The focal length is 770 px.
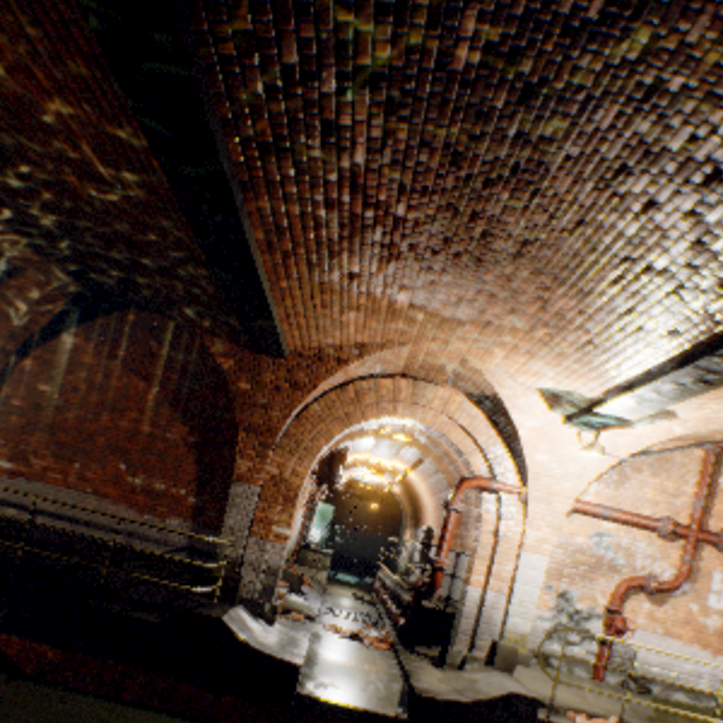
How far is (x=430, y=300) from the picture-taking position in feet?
30.9

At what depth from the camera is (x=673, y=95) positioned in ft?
15.9

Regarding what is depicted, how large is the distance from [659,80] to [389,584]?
17.9 meters

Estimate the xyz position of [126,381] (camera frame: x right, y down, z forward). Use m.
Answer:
(-4.11, 0.45, 13.37)

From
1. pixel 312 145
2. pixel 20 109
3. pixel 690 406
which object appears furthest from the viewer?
pixel 690 406

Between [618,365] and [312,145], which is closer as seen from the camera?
[312,145]

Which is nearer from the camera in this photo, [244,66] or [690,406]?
[244,66]

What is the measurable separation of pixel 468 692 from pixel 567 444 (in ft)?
14.0

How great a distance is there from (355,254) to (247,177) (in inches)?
76.0

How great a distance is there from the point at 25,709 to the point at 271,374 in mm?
6240

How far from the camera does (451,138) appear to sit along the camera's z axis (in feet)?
19.2

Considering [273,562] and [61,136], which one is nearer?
[61,136]

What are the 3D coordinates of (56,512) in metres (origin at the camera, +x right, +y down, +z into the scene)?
(-5.29, 2.66, 12.84)

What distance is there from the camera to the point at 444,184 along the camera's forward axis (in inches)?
257

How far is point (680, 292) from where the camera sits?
7.01 m

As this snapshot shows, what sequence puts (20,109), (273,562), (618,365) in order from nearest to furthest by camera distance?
1. (20,109)
2. (618,365)
3. (273,562)

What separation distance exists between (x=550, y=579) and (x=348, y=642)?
4134 millimetres

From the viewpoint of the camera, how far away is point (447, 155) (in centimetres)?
608

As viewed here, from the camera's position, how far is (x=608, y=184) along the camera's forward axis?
594cm

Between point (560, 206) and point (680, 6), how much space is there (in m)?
2.30

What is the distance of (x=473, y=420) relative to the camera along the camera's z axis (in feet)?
43.5

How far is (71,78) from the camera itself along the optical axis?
233 inches

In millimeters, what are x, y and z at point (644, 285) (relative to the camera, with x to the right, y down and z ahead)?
(2493, -594, 7186)
